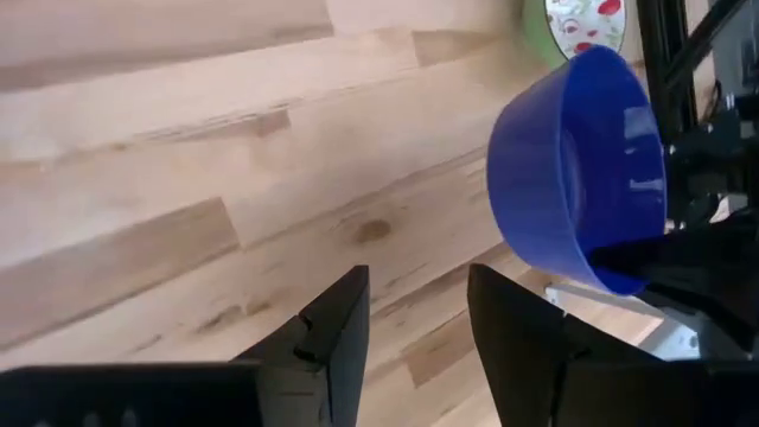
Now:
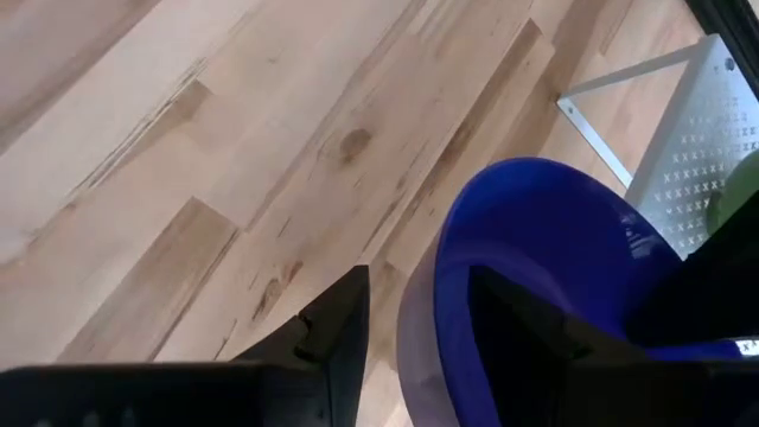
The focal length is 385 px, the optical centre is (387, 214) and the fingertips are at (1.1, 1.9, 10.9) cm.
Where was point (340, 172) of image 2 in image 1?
[348, 247]
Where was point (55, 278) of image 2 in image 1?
[57, 197]
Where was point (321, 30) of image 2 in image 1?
[400, 130]
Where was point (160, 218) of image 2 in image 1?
[181, 199]
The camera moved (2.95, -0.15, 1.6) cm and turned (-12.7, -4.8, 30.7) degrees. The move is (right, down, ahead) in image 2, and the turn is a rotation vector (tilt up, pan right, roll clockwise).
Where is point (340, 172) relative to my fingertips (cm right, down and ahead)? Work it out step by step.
Same point in image 1: (348, 247)
Lens distortion: small
Corrected for the turn = (348, 247) rotated by (12.7, 4.8, -30.7) degrees = (379, 172)
Disparity in x = 379 - 340 = 39 px
Pixels from centre = 379 - 387 = -8 px
Depth = (focal length * move right - pixels from centre * move ahead) / disparity = (385 * 2.95 - (-8) * 1.6) / 39 = (1135.75 - (-12.8)) / 39 = 1148.55 / 39 = 29.4 cm
Right of the camera = (x - centre x) * depth / focal length = (340 - 387) * 29.4 / 385 = -3.6 cm
Down from the camera = (y - centre y) * depth / focal length = (172 - 214) * 29.4 / 385 = -3.2 cm
Offset = (right, down, depth) - fingertips = (-3.6, -3.2, 29.4) - (1.1, 1.9, 10.9) = (-4.7, -5.1, 18.5) cm
Between the fingers? no
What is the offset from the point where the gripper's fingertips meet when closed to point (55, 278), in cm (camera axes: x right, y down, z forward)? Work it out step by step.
Same point in image 1: (57, 197)
Lens distortion: small
Corrected for the turn = (57, 197) rotated by (12.7, 4.8, -30.7) degrees = (125, 270)
Disparity in x = 125 - 55 = 70 px
Pixels from centre = 125 - 387 = -262 px
Depth = (focal length * move right - pixels from centre * move ahead) / disparity = (385 * 2.95 - (-262) * 1.6) / 70 = (1135.75 - (-419.2)) / 70 = 1554.95 / 70 = 22.2 cm
Right of the camera: about -19.4 cm
Down from the camera: about 3.7 cm
Offset = (right, down, depth) - fingertips = (-19.4, 3.7, 22.2) - (1.1, 1.9, 10.9) = (-20.5, 1.8, 11.3) cm
Between the fingers? no
